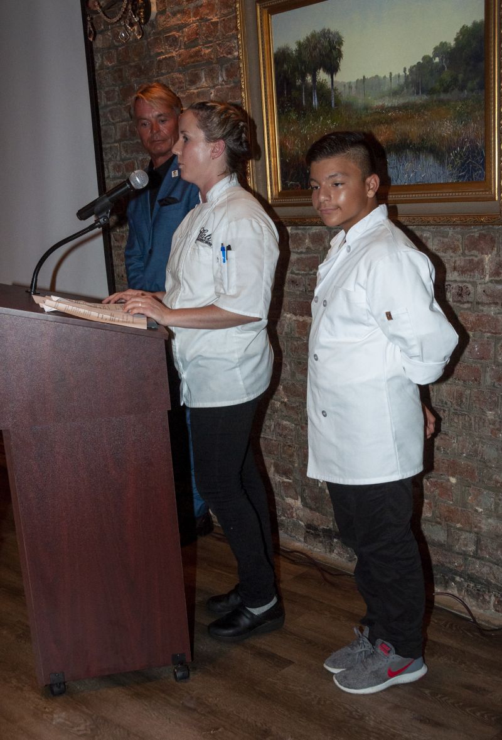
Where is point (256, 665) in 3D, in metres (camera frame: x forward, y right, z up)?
(2.32, 0.02, -0.92)

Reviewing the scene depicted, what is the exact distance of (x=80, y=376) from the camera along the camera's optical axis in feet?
6.38

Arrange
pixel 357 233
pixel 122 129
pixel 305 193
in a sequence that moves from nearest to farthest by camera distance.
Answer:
pixel 357 233 < pixel 305 193 < pixel 122 129

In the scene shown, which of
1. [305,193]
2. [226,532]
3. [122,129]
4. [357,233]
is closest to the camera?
[357,233]

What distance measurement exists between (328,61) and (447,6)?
0.51 metres

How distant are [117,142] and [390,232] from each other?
2.14 metres

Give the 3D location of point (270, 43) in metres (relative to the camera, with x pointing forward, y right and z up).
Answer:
(2.88, 0.08, 1.26)

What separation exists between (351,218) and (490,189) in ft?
1.89

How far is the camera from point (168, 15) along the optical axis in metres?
3.28

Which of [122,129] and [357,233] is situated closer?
[357,233]

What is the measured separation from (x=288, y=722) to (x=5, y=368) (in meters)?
1.22

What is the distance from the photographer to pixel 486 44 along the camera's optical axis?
225cm

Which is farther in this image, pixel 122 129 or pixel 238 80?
pixel 122 129

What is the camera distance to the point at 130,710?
2.13 metres

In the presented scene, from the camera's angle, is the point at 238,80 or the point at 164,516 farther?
the point at 238,80

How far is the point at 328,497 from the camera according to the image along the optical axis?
121 inches

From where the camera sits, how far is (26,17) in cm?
394

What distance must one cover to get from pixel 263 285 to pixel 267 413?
1196 millimetres

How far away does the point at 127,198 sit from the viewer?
3.68m

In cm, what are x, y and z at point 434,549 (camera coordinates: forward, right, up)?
(272, 67, -65)

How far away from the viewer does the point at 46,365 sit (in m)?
1.90

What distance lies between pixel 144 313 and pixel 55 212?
87.0 inches

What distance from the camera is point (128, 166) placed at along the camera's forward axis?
3.64 metres
